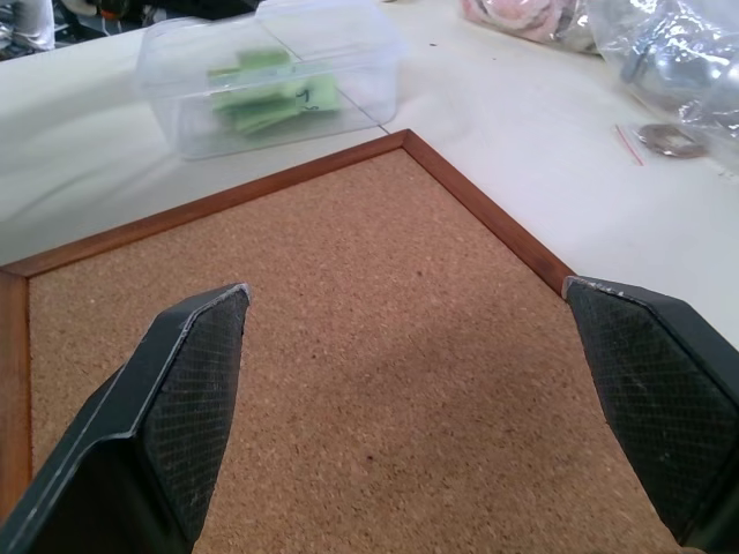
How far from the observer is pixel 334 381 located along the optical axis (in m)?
0.218

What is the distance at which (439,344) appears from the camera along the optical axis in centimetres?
23.0

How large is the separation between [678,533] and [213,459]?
7.3 cm

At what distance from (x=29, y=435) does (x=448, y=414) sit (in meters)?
0.191

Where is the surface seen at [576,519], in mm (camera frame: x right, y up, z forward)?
(82, -93, 173)

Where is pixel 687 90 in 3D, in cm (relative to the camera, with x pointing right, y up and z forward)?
(24.7, 14.2, 34.5)

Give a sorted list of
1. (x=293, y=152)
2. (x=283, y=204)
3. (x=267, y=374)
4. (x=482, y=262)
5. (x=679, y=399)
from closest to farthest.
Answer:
(x=679, y=399), (x=267, y=374), (x=482, y=262), (x=283, y=204), (x=293, y=152)

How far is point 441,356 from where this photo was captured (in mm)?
225

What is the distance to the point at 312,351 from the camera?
230 mm

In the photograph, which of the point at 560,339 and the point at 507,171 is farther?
the point at 507,171

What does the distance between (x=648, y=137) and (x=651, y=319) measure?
1.186 ft

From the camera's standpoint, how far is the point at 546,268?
260 mm

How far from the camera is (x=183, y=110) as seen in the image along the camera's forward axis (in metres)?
0.358

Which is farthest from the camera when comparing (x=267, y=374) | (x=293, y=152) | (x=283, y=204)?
(x=293, y=152)

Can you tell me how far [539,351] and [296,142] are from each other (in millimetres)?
254

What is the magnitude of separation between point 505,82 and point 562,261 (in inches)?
9.58

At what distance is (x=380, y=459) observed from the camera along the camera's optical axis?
192 millimetres

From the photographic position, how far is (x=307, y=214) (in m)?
0.303

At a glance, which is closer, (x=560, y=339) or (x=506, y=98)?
(x=560, y=339)

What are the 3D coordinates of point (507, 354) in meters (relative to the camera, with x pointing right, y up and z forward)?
(0.071, -0.039, 0.224)

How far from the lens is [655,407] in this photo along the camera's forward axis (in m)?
0.072

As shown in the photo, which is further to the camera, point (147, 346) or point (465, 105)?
point (465, 105)

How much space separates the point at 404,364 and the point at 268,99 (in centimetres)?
25.6
